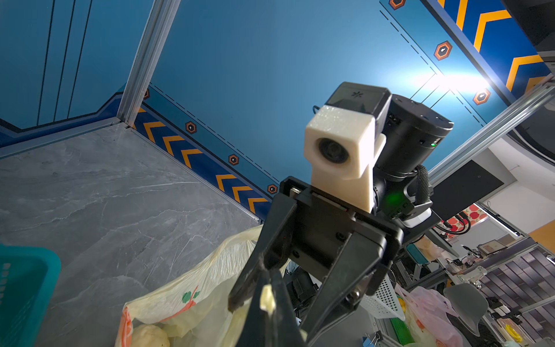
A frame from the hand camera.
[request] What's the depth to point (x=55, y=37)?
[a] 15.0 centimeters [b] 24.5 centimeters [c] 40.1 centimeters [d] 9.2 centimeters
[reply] [c]
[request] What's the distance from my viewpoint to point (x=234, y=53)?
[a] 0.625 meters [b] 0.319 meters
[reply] [a]
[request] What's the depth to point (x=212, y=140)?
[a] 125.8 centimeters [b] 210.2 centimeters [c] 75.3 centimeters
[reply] [c]
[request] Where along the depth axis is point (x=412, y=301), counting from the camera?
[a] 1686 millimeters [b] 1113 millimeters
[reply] [b]
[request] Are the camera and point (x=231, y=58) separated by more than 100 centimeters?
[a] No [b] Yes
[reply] [a]
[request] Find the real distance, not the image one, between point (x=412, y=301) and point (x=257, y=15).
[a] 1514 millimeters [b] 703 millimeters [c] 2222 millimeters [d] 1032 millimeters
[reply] [a]
